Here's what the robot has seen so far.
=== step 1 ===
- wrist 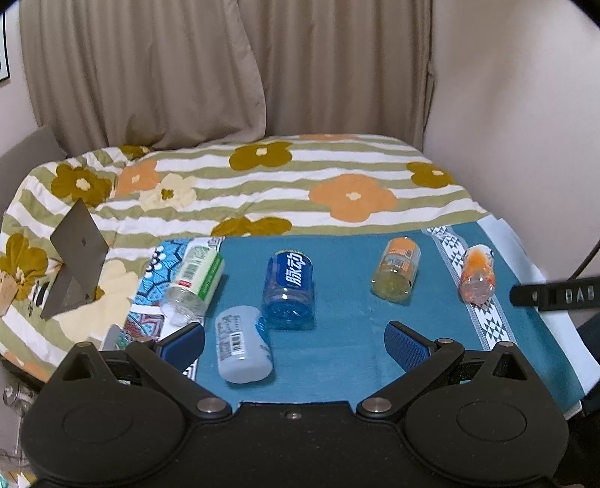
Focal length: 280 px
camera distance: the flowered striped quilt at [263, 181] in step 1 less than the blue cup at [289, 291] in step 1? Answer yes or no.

no

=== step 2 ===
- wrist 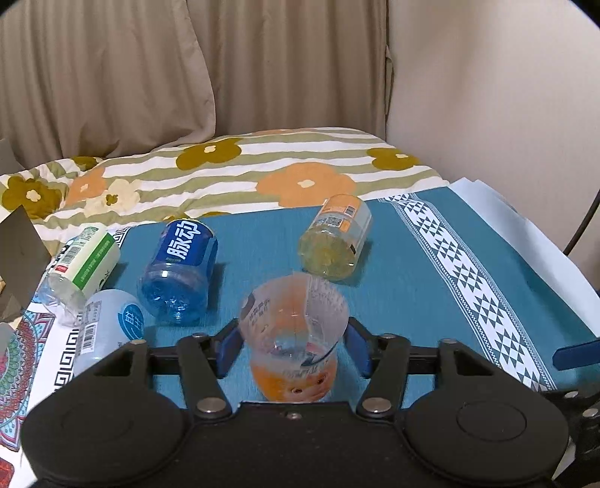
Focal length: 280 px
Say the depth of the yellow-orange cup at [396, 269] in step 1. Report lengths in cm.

approximately 34.6cm

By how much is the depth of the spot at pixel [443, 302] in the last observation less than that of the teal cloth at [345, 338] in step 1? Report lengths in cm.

9.3cm

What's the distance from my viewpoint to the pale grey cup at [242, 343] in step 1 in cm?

approximately 27.7cm

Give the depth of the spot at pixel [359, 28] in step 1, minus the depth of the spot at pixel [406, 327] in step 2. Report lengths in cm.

73.2cm

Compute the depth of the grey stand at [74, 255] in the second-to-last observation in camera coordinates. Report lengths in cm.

approximately 55.4cm

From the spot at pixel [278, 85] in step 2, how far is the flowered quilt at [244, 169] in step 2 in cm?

approximately 60.2cm

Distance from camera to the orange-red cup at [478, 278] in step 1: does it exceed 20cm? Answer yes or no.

yes

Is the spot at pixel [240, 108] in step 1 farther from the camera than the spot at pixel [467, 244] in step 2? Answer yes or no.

yes

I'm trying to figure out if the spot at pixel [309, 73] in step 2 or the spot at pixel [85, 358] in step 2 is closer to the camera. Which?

the spot at pixel [85, 358] in step 2

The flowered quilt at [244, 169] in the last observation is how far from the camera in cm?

approximately 87.3cm

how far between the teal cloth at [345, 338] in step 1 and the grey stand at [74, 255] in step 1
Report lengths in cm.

approximately 67.5cm

